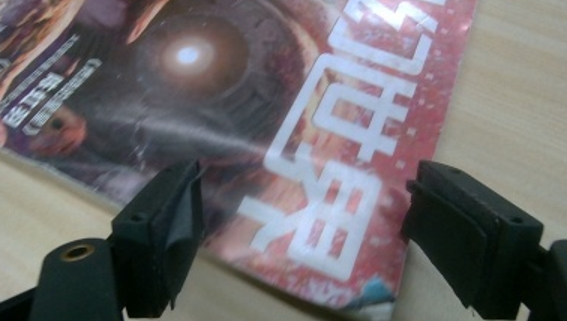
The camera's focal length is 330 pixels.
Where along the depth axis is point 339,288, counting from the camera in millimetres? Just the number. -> 106
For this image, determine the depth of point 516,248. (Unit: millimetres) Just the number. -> 64
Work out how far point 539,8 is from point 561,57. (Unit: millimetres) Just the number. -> 31
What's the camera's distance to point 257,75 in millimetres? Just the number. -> 139
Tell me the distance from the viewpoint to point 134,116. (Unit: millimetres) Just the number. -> 130
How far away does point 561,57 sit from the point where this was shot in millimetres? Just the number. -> 158
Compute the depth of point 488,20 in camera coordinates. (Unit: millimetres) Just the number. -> 166
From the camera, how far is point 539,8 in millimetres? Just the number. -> 170
